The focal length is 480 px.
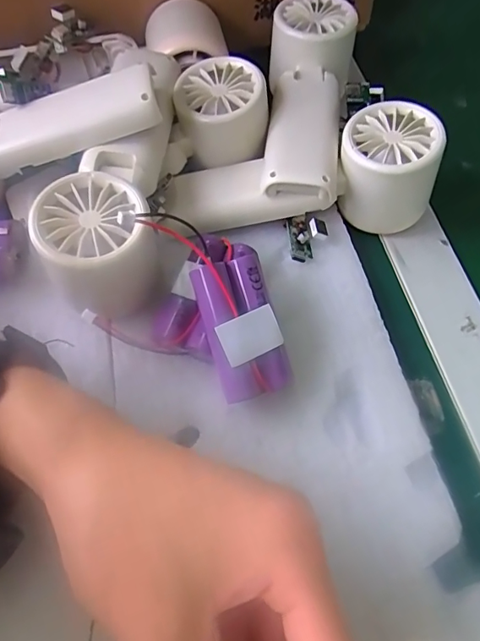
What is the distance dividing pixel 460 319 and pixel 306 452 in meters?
0.124

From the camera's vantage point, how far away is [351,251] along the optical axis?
283mm

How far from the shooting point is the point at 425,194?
0.283 meters

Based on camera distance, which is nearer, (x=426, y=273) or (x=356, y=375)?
(x=356, y=375)

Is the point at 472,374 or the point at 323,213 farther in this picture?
the point at 323,213

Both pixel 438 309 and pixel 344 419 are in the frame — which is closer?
pixel 344 419

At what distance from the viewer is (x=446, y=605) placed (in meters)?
0.202

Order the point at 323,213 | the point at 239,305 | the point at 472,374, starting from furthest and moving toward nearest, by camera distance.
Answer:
the point at 323,213, the point at 472,374, the point at 239,305

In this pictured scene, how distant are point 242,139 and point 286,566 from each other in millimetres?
226

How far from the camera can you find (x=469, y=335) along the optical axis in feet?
0.887

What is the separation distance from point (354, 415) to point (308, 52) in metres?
0.233

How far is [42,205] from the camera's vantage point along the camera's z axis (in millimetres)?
220

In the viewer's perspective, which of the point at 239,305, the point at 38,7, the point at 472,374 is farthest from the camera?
the point at 38,7

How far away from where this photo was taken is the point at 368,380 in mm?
246

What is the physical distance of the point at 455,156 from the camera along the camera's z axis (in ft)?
1.115

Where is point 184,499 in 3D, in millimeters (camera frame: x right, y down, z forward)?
(-17, 55, 148)

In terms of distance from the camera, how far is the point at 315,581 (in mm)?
143

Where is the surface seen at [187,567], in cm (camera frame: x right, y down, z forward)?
(-1.5, 7.1, 13.8)

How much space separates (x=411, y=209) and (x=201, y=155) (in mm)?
129

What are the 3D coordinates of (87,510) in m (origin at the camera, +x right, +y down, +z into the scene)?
(-0.047, 0.058, 0.146)

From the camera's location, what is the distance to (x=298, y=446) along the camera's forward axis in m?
0.230

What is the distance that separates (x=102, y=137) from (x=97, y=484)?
181mm

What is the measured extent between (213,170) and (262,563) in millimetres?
221
